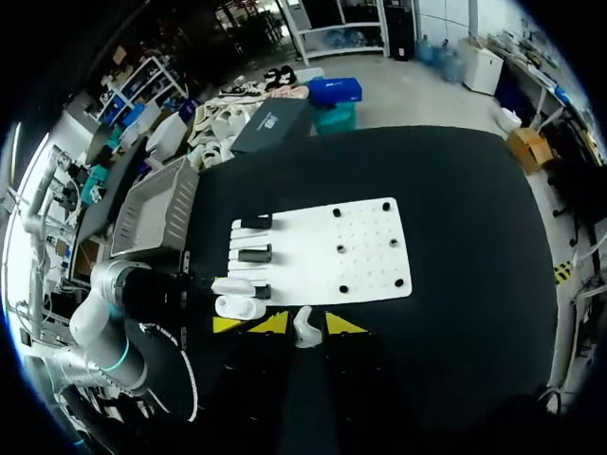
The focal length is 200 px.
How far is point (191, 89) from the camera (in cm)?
224.9
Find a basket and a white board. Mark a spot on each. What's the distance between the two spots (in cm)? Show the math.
Basket: pixel (153, 222), depth ≈ 47.9 cm
White board: pixel (306, 272), depth ≈ 30.1 cm
Difference in the image plane ≈ 48.3 cm
Depth difference = 47.9 - 30.1 = 17.8 cm
Distance = √(difference in the image plane² + depth difference²) = √(48.3² + 17.8²) = 51.5 cm
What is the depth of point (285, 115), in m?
0.66
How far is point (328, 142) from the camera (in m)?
0.39
